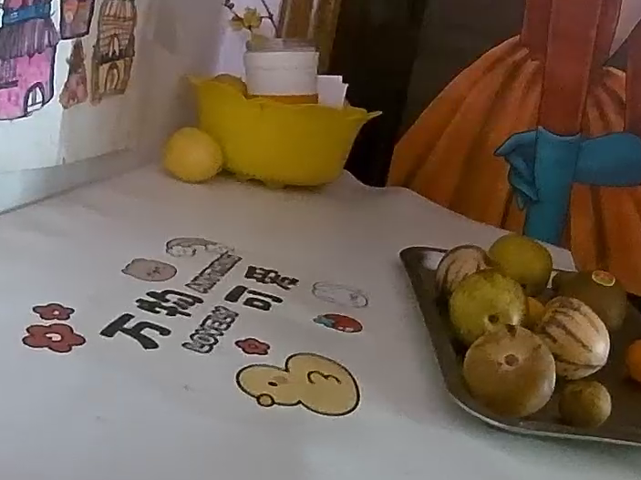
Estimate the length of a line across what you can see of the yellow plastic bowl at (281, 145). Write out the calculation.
True size ~ 16.7 cm
Edge pixels: (200, 120), (348, 154)
Size in the image = sqrt((348 - 200)**2 + (154 - 120)**2) = 152 px
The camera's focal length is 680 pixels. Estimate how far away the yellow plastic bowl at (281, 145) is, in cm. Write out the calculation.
Distance from the camera = focal length * true size / size in the image = 680 * 16.7 / 152 = 74.7 cm
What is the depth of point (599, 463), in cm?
31.5
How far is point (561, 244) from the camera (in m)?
1.003
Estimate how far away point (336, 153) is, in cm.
72.0
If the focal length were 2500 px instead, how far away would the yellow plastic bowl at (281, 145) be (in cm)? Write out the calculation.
Distance from the camera = focal length * true size / size in the image = 2500 * 16.7 / 152 = 274.7 cm
